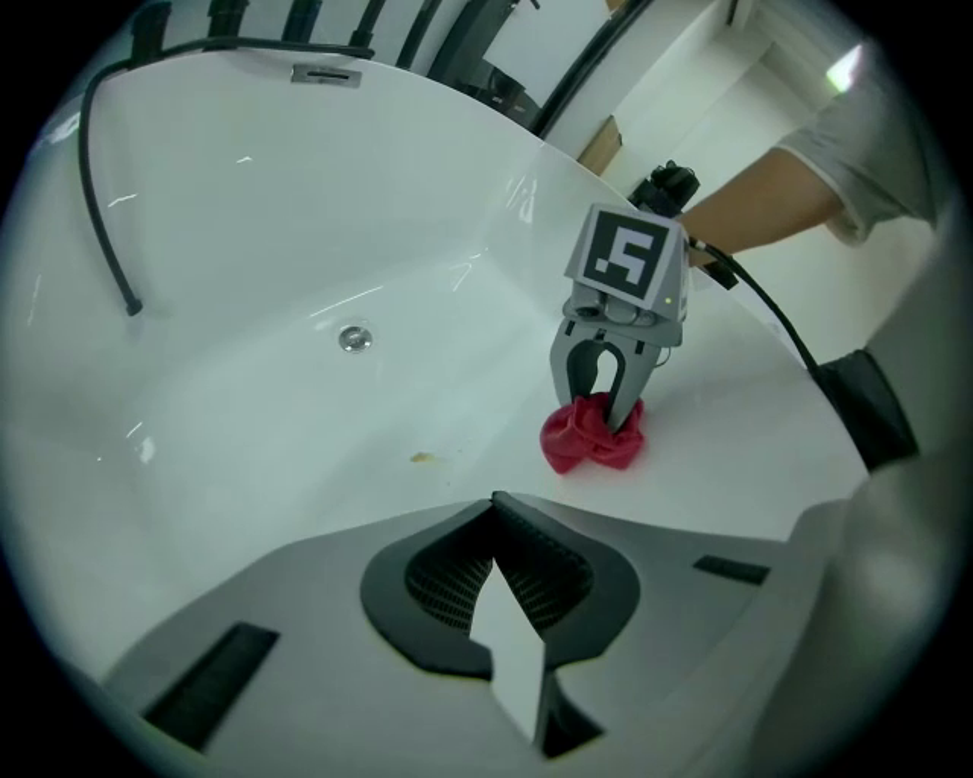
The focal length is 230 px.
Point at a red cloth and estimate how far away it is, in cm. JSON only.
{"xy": [575, 433], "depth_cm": 19.7}
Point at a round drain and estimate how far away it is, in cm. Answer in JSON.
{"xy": [353, 339], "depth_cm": 42.5}
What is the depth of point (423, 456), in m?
0.37
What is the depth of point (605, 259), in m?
0.14
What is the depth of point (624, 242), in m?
0.13
